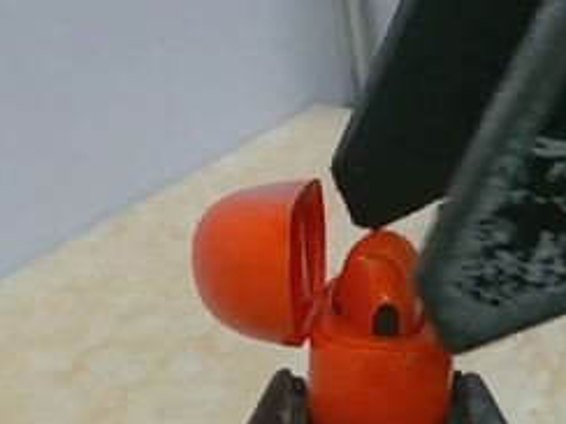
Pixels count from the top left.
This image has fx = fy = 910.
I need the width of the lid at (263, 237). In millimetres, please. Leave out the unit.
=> 19
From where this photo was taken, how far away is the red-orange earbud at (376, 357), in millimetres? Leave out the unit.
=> 115
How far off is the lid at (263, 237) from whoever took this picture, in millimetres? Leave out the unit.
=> 118
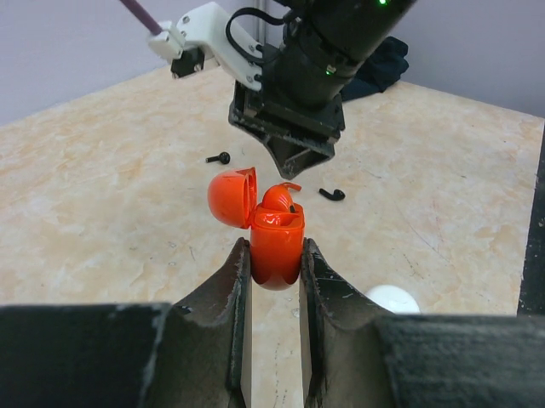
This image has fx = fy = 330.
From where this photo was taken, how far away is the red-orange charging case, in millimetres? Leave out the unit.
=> 126
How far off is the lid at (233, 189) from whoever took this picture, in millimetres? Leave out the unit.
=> 119
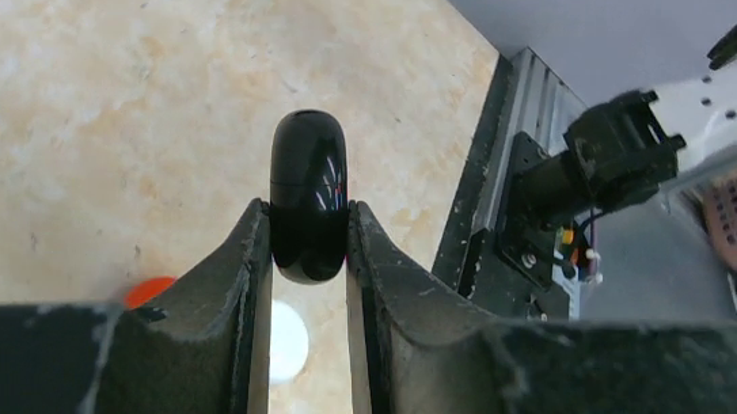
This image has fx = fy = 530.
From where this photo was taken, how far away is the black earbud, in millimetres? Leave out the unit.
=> 132
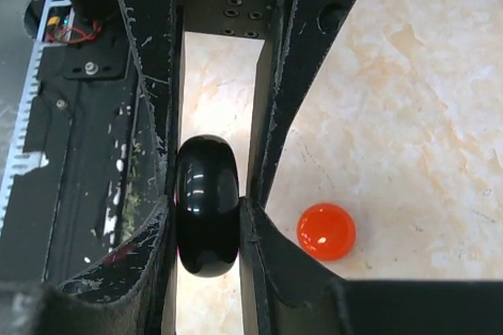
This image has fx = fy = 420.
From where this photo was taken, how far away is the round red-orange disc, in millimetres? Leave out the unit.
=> 347
